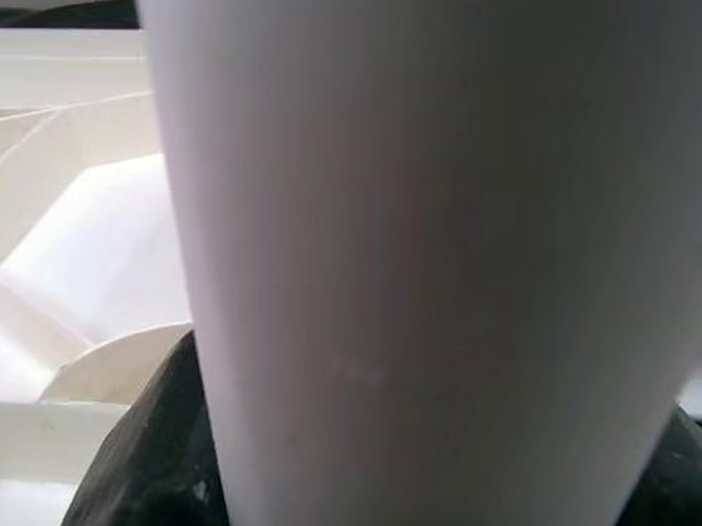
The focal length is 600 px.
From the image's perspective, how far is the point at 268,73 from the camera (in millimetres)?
41

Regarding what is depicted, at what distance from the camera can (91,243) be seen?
227mm

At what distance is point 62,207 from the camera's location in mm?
251

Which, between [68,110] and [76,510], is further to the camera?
[68,110]

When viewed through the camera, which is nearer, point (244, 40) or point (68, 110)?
point (244, 40)

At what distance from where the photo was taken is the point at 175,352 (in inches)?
2.84

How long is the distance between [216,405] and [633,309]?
0.039 m

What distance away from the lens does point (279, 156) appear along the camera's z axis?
0.144ft

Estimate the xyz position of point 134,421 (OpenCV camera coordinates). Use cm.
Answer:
(-2.4, 1.7, 6.4)

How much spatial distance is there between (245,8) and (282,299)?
0.023 m

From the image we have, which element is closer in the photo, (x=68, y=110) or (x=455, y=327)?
(x=455, y=327)

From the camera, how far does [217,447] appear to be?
0.060 meters

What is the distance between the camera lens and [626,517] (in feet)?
0.208

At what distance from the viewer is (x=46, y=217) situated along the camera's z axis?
0.794ft

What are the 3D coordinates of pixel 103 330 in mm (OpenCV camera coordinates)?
(-77, 21, 181)

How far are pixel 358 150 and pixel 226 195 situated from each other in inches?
0.48

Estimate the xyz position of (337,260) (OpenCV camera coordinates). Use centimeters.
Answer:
(-0.1, 0.0, 4.7)

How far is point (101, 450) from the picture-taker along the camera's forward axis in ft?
0.212

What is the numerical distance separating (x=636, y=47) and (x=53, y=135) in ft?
0.941
